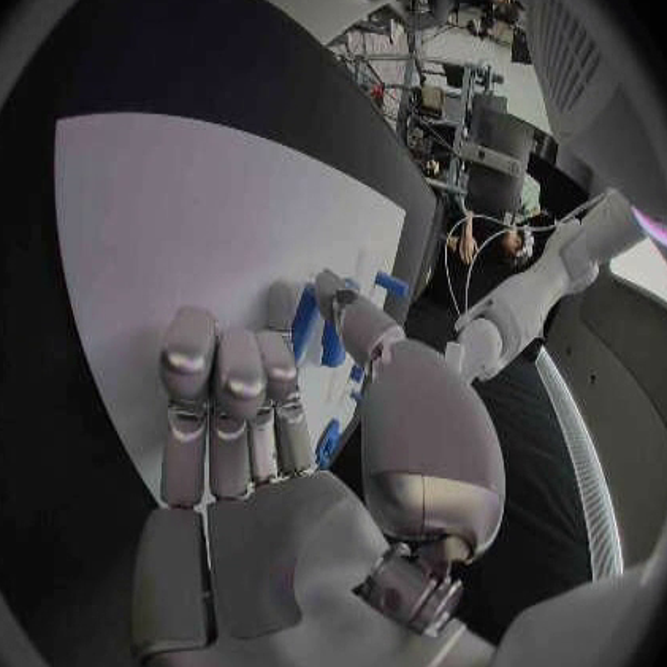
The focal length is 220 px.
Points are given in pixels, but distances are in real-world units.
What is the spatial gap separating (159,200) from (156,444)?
0.100m

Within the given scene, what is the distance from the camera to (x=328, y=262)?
17.8 centimetres

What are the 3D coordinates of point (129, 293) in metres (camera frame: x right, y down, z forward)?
(-0.080, -0.014, 0.060)

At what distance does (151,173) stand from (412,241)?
0.470 m

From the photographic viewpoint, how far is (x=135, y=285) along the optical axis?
61mm

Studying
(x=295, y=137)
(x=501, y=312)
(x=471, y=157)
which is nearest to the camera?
(x=295, y=137)

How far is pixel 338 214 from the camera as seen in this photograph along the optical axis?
16.7 centimetres

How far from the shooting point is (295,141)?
108 millimetres

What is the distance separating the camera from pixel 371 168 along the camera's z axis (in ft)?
0.638

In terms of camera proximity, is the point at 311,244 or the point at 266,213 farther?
the point at 311,244

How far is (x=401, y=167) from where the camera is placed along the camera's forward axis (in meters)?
0.260

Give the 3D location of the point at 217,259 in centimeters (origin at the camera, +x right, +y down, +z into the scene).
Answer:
(-5.6, -3.0, 9.3)

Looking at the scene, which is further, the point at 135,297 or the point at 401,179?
the point at 401,179

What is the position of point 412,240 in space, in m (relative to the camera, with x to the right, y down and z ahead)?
(0.173, -0.163, 0.434)

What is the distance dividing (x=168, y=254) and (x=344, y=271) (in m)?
0.157

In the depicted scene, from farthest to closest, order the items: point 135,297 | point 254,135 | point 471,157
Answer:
point 471,157, point 254,135, point 135,297

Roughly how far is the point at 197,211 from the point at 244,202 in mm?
26

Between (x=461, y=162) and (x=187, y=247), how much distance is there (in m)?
1.417

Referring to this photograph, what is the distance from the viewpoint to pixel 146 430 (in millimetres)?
78

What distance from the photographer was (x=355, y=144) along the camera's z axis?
0.523 ft

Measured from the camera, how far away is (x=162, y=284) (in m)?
0.072

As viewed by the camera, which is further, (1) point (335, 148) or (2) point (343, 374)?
(2) point (343, 374)

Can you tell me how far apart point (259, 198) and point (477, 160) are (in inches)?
52.37
